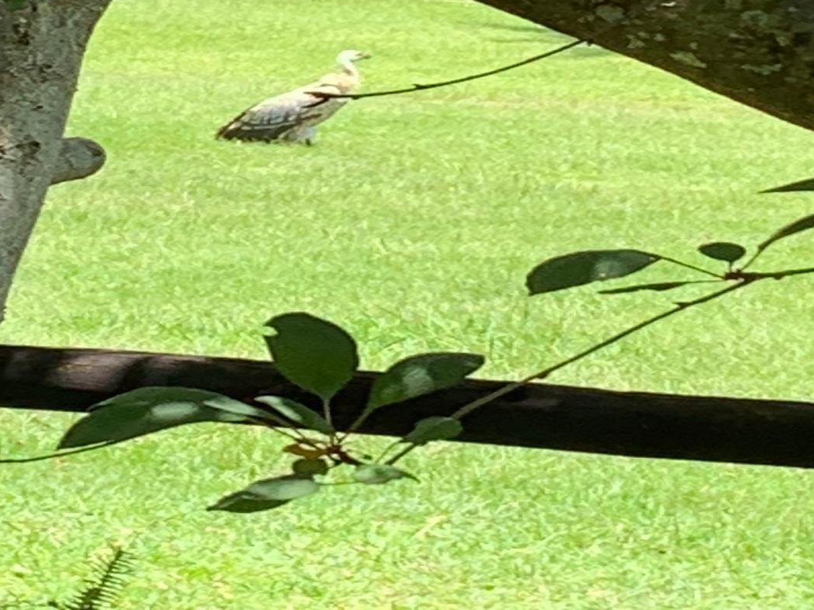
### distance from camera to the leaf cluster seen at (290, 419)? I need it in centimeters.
135.7 centimeters

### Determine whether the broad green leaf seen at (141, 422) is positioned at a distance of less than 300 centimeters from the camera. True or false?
True

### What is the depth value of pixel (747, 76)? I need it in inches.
79.3 inches

